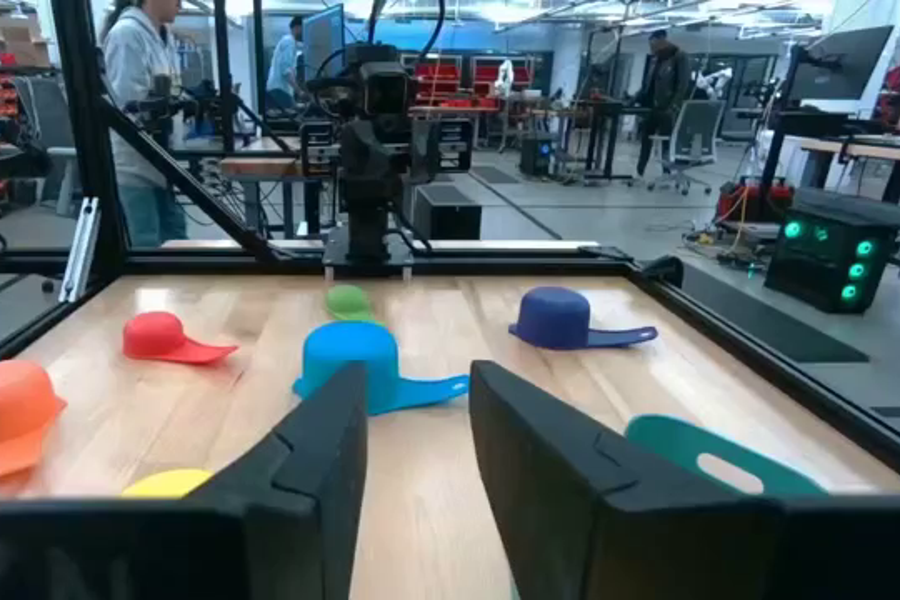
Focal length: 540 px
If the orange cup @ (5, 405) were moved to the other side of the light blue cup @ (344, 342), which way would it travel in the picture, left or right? right
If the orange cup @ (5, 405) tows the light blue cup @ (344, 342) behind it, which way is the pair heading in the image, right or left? left
